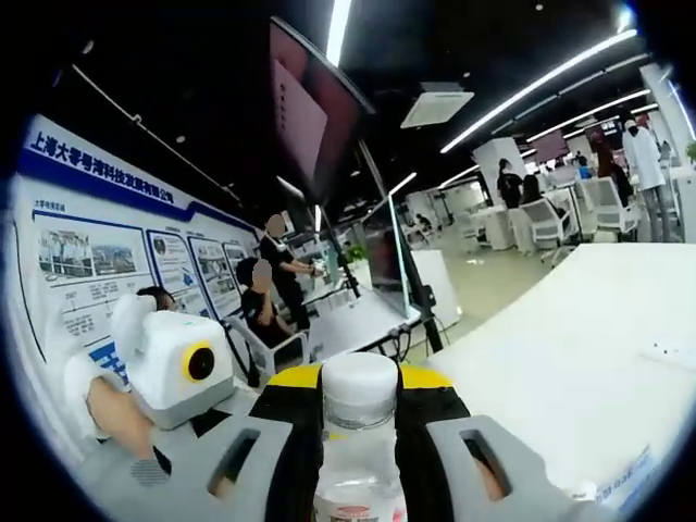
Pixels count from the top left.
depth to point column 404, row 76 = 197.4 cm.
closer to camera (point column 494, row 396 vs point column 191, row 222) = Point column 494, row 396.
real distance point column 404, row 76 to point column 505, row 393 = 296.1 cm.
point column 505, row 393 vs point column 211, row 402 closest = Point column 211, row 402.
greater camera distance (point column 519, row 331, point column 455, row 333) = Point column 455, row 333.
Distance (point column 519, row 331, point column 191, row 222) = 319.5 cm.
